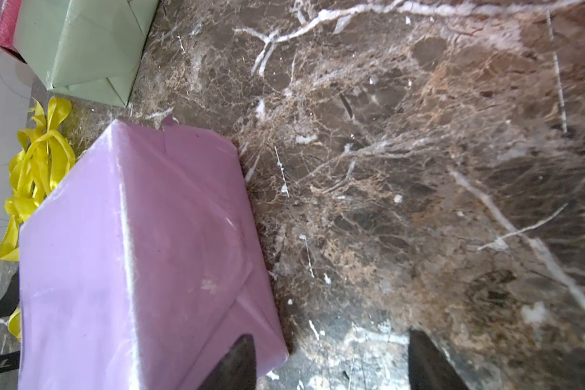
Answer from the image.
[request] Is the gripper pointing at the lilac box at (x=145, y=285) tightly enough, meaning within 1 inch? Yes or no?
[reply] No
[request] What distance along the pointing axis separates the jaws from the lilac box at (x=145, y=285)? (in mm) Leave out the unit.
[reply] 22
